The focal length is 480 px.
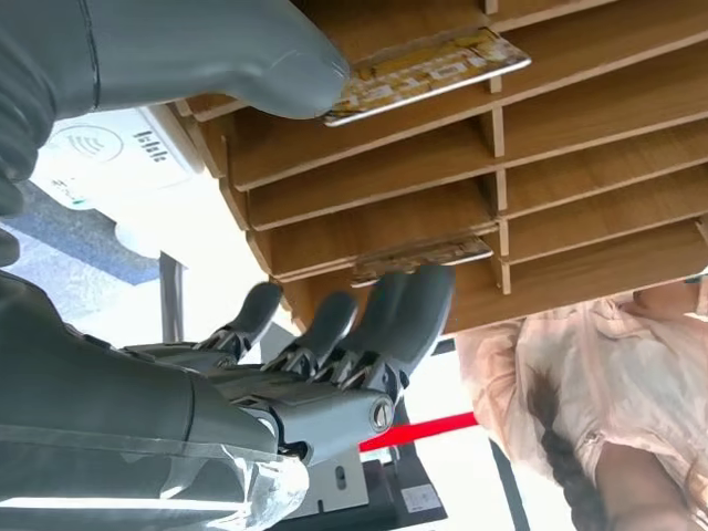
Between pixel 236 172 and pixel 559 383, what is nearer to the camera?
pixel 236 172

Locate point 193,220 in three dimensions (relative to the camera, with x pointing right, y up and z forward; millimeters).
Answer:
(-109, 30, 318)

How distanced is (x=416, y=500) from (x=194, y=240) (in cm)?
84.2

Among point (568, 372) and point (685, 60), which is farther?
point (568, 372)

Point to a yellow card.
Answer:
(426,69)

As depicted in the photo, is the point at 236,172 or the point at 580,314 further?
the point at 580,314

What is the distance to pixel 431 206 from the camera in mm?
198

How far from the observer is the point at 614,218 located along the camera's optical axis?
0.208 m

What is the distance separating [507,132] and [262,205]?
94 mm

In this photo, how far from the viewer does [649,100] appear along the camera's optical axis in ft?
0.569

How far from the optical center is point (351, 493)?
0.957 metres

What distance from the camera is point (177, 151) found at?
9.57 inches

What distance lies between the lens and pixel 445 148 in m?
0.177

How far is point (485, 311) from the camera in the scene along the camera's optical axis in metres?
0.232

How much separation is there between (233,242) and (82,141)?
0.495ft

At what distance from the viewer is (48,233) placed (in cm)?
169.4

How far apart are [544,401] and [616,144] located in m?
0.662

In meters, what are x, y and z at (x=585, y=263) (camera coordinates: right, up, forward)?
(0.114, 0.001, 0.239)
